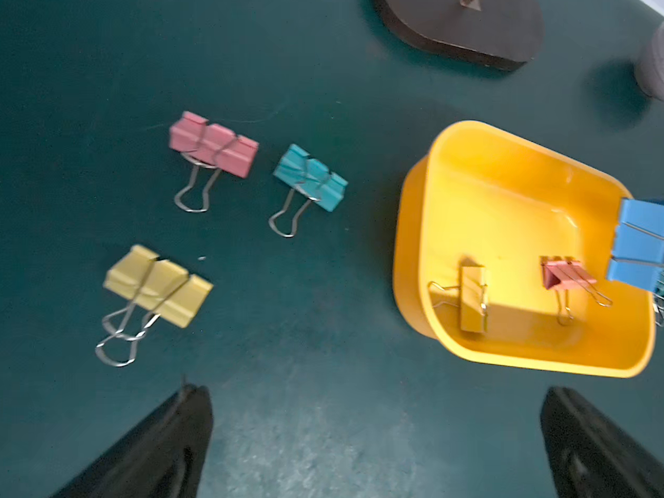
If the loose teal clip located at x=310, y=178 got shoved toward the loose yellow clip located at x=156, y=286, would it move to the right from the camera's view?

no

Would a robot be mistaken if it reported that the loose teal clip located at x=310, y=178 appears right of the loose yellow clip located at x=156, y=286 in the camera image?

no

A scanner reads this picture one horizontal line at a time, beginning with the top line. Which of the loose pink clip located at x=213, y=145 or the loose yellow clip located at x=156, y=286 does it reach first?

the loose pink clip

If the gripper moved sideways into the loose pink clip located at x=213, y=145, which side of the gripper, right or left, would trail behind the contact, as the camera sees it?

right

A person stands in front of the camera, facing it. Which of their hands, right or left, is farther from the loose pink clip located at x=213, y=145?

left

